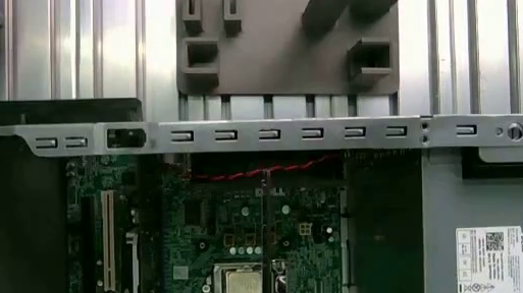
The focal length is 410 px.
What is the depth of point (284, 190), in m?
0.36
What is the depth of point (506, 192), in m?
0.22
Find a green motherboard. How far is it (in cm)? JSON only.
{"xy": [214, 233], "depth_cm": 36.0}
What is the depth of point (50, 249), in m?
0.33
